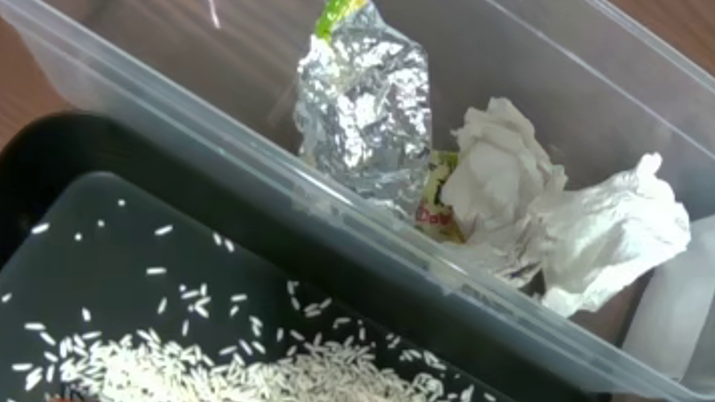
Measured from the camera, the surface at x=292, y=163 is 8.4 inches away.
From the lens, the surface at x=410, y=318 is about 11.5 inches away.
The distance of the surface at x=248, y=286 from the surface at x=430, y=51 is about 5.6 inches.
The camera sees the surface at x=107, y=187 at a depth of 11.6 inches.
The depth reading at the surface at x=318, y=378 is 11.2 inches.
